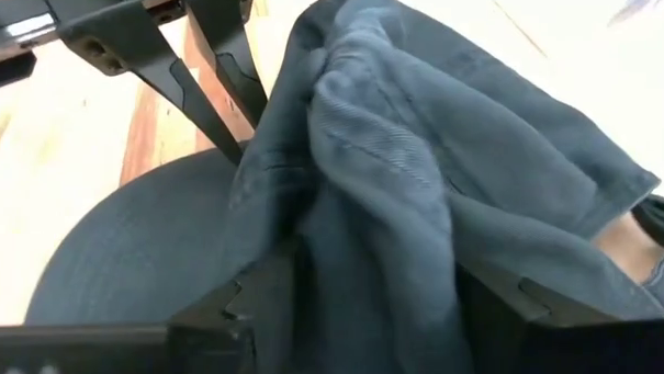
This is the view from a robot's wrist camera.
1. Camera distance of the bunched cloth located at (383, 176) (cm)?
9.0 centimetres or so.
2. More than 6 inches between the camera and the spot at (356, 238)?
nope
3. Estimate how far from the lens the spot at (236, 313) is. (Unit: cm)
6.0 centimetres, roughly.
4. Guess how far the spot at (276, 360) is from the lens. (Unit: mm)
It's roughly 78 millimetres from the lens.
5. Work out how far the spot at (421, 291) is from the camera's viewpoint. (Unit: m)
0.083 metres.
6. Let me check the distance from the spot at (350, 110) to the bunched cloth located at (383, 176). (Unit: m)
The distance is about 0.021 metres.
